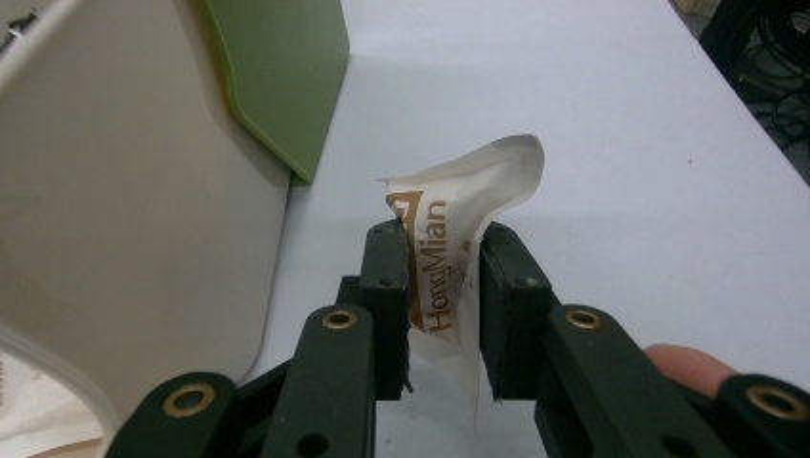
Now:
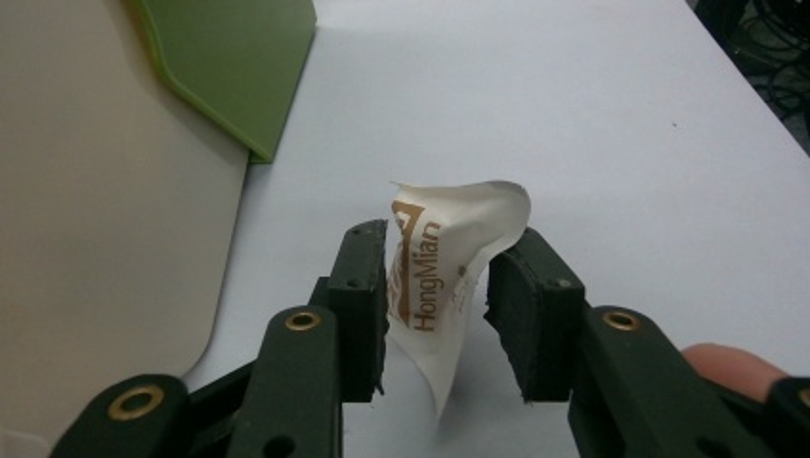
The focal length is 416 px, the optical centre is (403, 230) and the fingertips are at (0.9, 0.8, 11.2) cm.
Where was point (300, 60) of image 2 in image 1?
[336, 86]
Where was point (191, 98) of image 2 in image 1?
[254, 128]
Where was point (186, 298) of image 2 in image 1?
[241, 311]
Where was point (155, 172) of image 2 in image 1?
[223, 196]
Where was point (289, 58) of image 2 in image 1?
[328, 85]
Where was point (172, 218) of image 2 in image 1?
[234, 237]
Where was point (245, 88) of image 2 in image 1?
[293, 116]
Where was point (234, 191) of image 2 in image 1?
[277, 211]
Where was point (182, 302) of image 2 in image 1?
[238, 314]
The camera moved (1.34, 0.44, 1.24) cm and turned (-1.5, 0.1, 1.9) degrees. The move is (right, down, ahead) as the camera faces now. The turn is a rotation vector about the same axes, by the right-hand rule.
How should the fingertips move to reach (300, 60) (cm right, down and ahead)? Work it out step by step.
In image 1: (336, 86)
Lens distortion: small
With the camera's turn undone = (336, 86) rotated by (1.5, -0.1, -1.9) degrees = (330, 76)
Disparity in x = 330 − 300 = 30 px
Pixels from centre = 330 − 403 = -73 px
Depth = (focal length × move right − pixels from centre × move ahead) ÷ disparity = (416 × 1.34 − (-73) × 1.24) ÷ 30 = (557.44 − (-90.52)) ÷ 30 = 647.96 ÷ 30 = 21.6 cm
Right of the camera = (x − centre x) × depth ÷ focal length = (300 − 403) × 21.6 ÷ 416 = -5.3 cm
Down from the camera = (y − centre y) × depth ÷ focal length = (60 − 230) × 21.6 ÷ 416 = -8.8 cm
Offset = (right, down, depth) − fingertips = (-5.3, -8.8, 21.6) − (0.9, 0.8, 11.2) = (-6.2, -9.6, 10.4) cm
Between the fingers? no
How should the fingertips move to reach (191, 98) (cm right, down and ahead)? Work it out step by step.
In image 1: (254, 128)
Lens distortion: small
With the camera's turn undone = (254, 128) rotated by (1.5, -0.1, -1.9) degrees = (249, 121)
Disparity in x = 249 − 191 = 58 px
Pixels from centre = 249 − 403 = -154 px
Depth = (focal length × move right − pixels from centre × move ahead) ÷ disparity = (416 × 1.34 − (-154) × 1.24) ÷ 58 = (557.44 − (-190.96)) ÷ 58 = 748.4 ÷ 58 = 12.9 cm
Right of the camera = (x − centre x) × depth ÷ focal length = (191 − 403) × 12.9 ÷ 416 = -6.6 cm
Down from the camera = (y − centre y) × depth ÷ focal length = (98 − 230) × 12.9 ÷ 416 = -4.1 cm
Offset = (right, down, depth) − fingertips = (-6.6, -4.1, 12.9) − (0.9, 0.8, 11.2) = (-7.5, -4.9, 1.7) cm
Between the fingers? no
